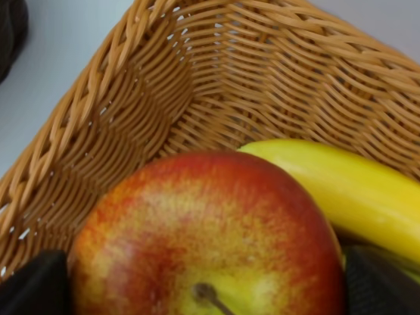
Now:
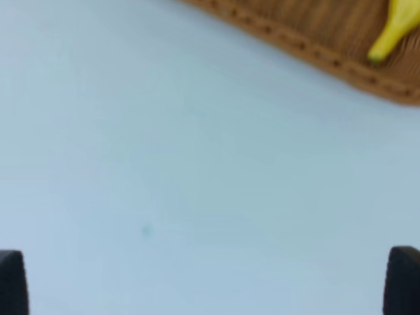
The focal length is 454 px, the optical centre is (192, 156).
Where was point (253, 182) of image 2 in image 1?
out of view
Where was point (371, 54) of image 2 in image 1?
out of view
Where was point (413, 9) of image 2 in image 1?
out of view
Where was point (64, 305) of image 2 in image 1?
out of view
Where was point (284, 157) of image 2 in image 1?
out of view
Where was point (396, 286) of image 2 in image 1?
on the gripper
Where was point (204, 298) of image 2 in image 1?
out of view
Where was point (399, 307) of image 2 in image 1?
on the gripper
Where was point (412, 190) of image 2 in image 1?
out of view
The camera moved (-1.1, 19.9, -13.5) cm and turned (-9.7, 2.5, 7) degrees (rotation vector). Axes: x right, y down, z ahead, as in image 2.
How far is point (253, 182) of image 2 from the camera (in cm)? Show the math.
In image 1: out of view, so can't triangulate
Depth by eye ≈ 36.6 cm
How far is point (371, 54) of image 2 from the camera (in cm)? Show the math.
In image 1: out of view, so can't triangulate
Depth by eye ≈ 33.9 cm
